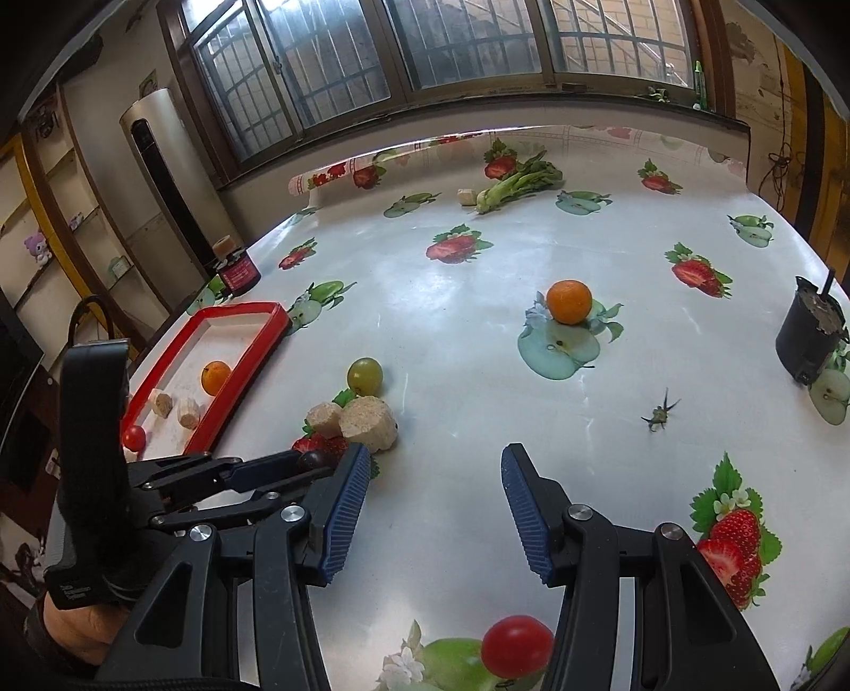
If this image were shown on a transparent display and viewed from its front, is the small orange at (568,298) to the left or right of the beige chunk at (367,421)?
right
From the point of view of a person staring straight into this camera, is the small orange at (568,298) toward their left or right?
left
